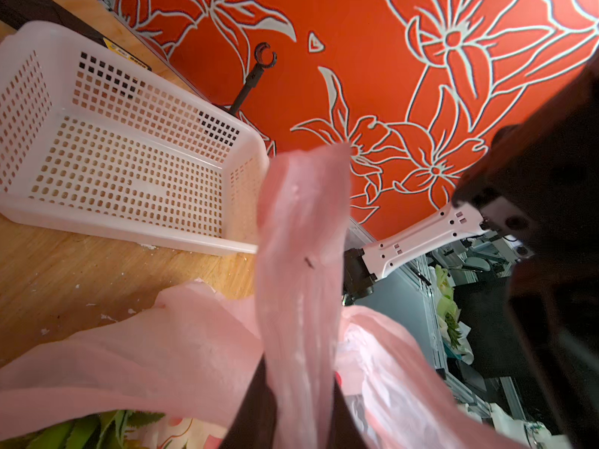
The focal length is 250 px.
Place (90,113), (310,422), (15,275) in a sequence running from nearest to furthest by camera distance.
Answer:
(310,422), (15,275), (90,113)

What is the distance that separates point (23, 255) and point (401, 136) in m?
0.732

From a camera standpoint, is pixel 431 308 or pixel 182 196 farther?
pixel 431 308

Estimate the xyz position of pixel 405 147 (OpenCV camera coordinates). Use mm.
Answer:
(280, -191, 670)

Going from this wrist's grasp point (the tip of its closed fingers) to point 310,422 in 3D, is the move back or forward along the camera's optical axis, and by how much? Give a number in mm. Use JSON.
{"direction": "back", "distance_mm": 31}

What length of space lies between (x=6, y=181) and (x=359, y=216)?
77.5 cm

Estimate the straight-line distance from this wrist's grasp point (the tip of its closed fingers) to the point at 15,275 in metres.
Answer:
0.352

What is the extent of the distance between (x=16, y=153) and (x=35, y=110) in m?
0.063

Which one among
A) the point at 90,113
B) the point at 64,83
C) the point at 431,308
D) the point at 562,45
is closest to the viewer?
the point at 64,83

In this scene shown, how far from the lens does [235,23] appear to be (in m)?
0.573

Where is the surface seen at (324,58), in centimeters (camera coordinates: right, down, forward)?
(5.7, -36.3, 58.0)

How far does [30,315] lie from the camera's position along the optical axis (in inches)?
10.36

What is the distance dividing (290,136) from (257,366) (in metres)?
0.692

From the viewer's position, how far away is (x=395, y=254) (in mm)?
470

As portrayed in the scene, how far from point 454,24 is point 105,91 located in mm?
645

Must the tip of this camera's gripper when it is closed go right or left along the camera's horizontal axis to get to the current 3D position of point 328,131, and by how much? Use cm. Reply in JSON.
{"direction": "right", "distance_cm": 8.0}

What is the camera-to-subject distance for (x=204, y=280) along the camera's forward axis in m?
0.408

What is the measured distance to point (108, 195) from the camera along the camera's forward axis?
1.212 ft

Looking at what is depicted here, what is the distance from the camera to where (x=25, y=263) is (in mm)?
277

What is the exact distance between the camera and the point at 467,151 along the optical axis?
0.643m

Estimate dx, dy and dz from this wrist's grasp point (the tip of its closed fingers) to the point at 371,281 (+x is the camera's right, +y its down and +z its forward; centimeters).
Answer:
(14.1, 5.5, 39.7)

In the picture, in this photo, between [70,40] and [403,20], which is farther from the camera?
[403,20]

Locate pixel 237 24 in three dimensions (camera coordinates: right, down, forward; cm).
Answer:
(-14.5, -44.0, 57.3)

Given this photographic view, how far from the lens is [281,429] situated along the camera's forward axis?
0.067 metres

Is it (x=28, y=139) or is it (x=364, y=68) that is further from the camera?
(x=364, y=68)

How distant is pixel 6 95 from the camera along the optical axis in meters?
0.258

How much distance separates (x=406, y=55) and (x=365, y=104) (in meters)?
0.122
